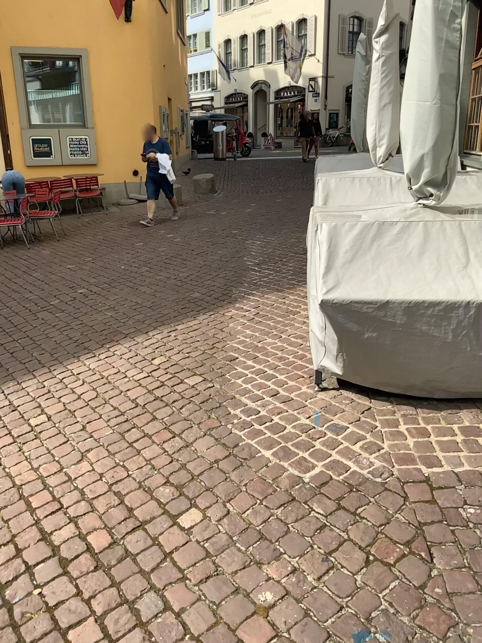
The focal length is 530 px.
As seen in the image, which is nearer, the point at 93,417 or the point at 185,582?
the point at 185,582

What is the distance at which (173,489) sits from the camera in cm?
227

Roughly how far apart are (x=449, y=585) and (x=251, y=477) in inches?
34.3

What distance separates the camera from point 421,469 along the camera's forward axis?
7.34 feet

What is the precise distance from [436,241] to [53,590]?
2.29m

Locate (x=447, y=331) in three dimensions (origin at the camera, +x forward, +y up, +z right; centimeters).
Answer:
(256, -8, 99)

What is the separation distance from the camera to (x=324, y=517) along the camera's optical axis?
2020 millimetres

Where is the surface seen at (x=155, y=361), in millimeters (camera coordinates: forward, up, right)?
(3498, -309, -552)

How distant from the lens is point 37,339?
4.14m

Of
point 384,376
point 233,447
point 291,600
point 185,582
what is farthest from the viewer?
point 384,376

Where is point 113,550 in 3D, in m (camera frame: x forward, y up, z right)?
(1.97, -0.87, -0.47)

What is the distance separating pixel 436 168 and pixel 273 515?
2.02 m

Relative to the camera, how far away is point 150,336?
394 cm

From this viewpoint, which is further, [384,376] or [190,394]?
[190,394]

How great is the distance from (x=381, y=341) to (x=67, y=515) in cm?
163

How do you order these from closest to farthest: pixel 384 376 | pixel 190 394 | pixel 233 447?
pixel 233 447
pixel 384 376
pixel 190 394

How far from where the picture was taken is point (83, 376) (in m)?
3.41

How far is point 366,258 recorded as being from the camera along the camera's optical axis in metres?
2.66

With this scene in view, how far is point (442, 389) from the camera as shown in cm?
274

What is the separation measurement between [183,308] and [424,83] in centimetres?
253

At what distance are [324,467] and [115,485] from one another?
0.91 meters

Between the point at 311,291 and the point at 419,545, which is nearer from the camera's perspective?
the point at 419,545

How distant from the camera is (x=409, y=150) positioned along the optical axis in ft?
9.41
